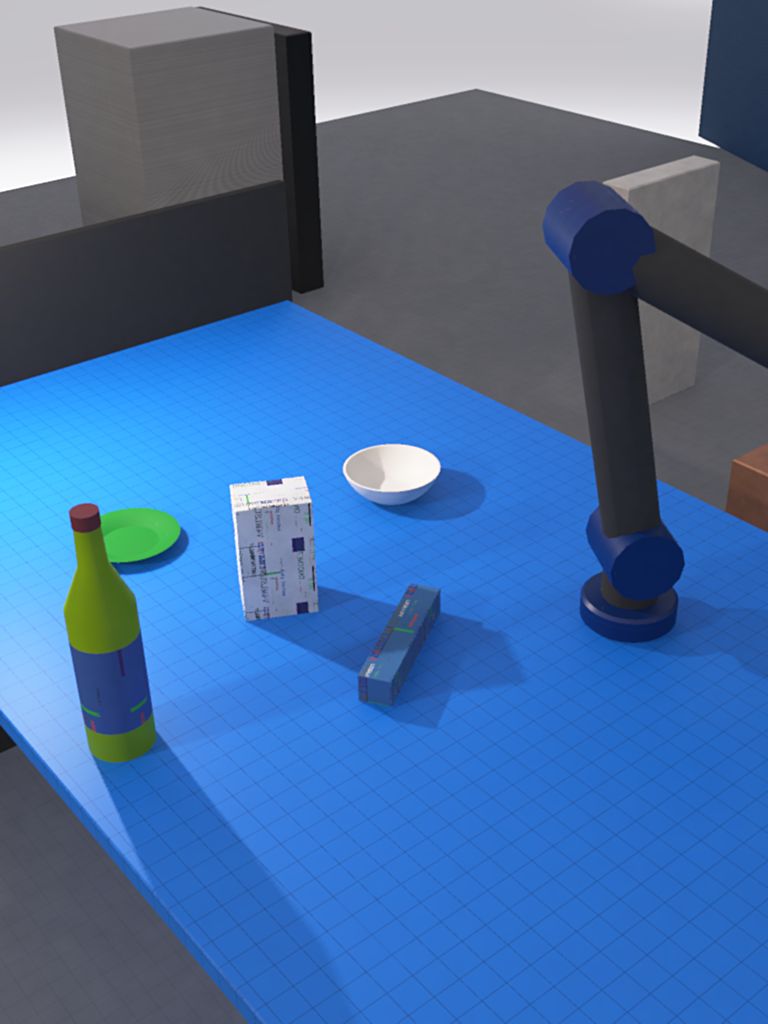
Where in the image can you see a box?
(399, 645)

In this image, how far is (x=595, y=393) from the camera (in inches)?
55.32

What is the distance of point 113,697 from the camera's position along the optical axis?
134.1cm

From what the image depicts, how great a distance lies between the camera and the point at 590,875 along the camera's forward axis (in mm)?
1234

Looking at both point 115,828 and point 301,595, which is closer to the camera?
point 115,828

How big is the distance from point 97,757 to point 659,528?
702 mm

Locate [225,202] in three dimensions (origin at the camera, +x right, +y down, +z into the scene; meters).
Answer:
(-0.298, -0.581, 2.368)

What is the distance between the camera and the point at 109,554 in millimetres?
1743

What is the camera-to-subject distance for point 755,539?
174.8 cm

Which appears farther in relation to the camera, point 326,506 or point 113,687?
point 326,506

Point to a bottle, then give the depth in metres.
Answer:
[106,648], 1.308 metres

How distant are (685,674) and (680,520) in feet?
1.16

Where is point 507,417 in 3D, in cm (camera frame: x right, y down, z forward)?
(20.4, -15.6, 208.3)

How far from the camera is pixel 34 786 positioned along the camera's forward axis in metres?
2.46

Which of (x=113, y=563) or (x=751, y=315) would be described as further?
(x=113, y=563)

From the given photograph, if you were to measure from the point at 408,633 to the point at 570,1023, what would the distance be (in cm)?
53.5

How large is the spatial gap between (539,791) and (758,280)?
375.7 cm

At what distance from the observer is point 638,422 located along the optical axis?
141.9cm

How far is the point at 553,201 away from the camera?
1.35 metres
